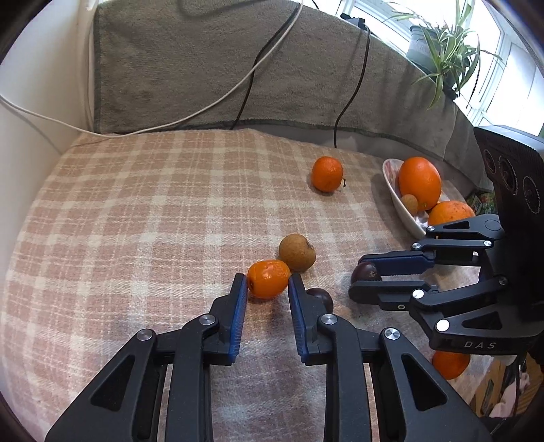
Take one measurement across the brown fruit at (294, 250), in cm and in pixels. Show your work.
True size ≈ 2.8 cm
Edges: (282, 239), (311, 265)
Size in pixels = √((311 - 282)² + (265 - 239)²) = 39 px
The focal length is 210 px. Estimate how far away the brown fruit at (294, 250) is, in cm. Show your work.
Depth = focal length · true size / size in pixels = 210 · 2.8 / 39 = 15.1 cm
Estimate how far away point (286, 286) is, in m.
0.129
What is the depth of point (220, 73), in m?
0.201
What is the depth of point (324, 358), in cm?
6.6
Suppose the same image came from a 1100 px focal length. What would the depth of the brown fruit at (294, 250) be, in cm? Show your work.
Depth = focal length · true size / size in pixels = 1100 · 2.8 / 39 = 79.0 cm
